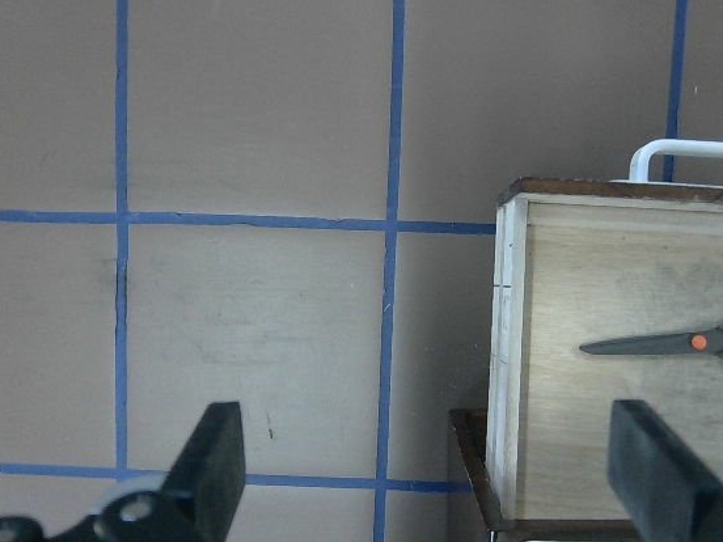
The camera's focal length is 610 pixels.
Prompt: camera to point column 404, row 361 distance pls
A rough figure will do.
Response: 54 centimetres

Prompt: Which is closer: point column 355, row 190, point column 689, row 216?
Response: Point column 689, row 216

Prompt: How far into the scene is point column 452, row 500, counting from the camera? A rough figure will do.
Response: 51 centimetres

Prompt: nearer the camera? point column 717, row 464 or point column 77, row 15
Response: Point column 717, row 464

Prompt: depth of point column 5, row 59
A rough figure will do.
Response: 54 centimetres

Prompt: Kindly provide the distance between point column 355, row 190 and point column 5, row 59. A rough figure will do.
Response: 33 centimetres

Prompt: What's the length of the vector from point column 689, row 216 to point column 404, row 361? A rough figure will do.
Response: 26 centimetres

Prompt: Report the point-to-point distance between point column 77, row 15 and point column 717, row 464. A rough figure will do.
Response: 62 centimetres

